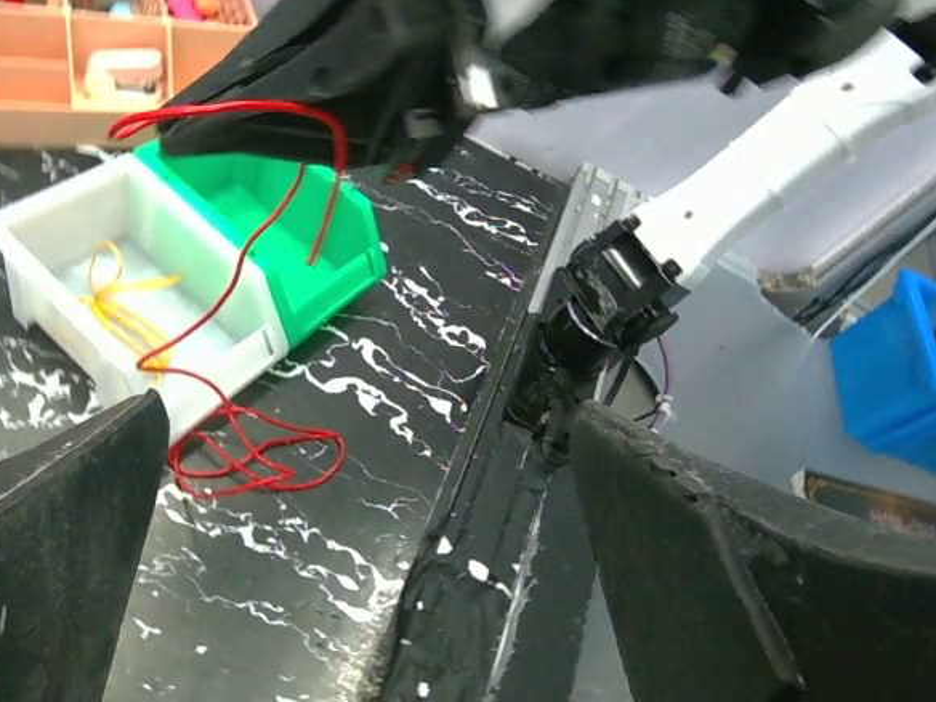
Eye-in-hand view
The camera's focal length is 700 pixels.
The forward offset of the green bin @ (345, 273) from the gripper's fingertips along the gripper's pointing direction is 12 inches.
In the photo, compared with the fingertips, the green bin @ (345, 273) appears higher.
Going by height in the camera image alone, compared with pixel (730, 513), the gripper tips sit higher.
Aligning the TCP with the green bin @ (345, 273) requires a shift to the left.
